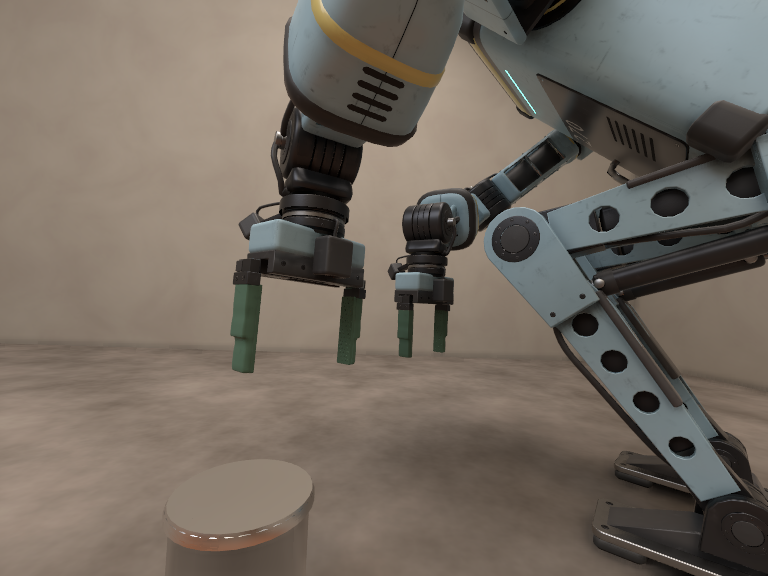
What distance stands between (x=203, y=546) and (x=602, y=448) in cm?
78.3

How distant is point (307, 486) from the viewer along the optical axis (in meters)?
0.28

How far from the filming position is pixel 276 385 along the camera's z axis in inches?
44.46

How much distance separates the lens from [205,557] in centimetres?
21.8

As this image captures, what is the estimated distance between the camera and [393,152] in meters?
1.95

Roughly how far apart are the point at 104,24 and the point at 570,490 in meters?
2.83

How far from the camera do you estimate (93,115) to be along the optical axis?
1825 millimetres

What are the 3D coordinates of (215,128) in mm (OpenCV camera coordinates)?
(-920, -871, 1873)

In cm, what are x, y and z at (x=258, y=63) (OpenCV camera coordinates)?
(-69.8, -124.8, 190.6)

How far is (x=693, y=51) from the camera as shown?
37.4 cm

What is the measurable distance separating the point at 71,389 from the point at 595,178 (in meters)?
2.57

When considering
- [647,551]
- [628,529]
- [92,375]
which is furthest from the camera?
[92,375]

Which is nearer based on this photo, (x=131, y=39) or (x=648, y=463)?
(x=648, y=463)

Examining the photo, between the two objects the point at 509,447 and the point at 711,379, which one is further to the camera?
the point at 711,379

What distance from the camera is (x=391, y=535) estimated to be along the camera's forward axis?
422mm

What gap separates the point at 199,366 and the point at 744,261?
1.59 m

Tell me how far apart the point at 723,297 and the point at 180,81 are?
2.89 m

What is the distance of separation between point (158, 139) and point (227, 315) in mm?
1019

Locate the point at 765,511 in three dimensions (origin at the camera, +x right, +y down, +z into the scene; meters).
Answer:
(0.376, 0.220, 0.338)

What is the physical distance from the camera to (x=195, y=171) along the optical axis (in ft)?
6.08

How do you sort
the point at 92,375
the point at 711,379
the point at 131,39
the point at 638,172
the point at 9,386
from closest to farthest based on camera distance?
the point at 638,172, the point at 9,386, the point at 92,375, the point at 711,379, the point at 131,39

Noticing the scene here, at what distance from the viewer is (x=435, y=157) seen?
77.29 inches

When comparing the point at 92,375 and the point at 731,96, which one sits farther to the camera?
the point at 92,375
